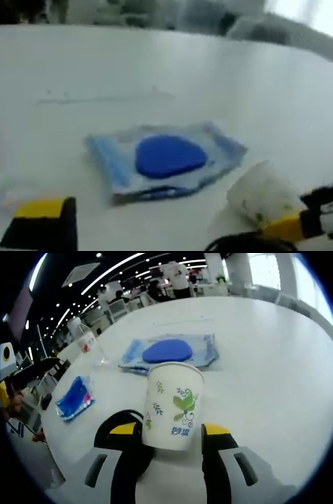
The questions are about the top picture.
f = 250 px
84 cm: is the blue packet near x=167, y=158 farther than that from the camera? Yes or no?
No
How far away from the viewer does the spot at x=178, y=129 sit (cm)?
That's 40.7 cm.
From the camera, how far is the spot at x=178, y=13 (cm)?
249.9 cm, roughly.
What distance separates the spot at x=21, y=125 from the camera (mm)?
The spot at x=21, y=125 sits about 348 mm away.
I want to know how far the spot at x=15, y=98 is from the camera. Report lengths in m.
Its depth is about 0.403 m.
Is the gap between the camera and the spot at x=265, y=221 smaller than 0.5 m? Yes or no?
Yes
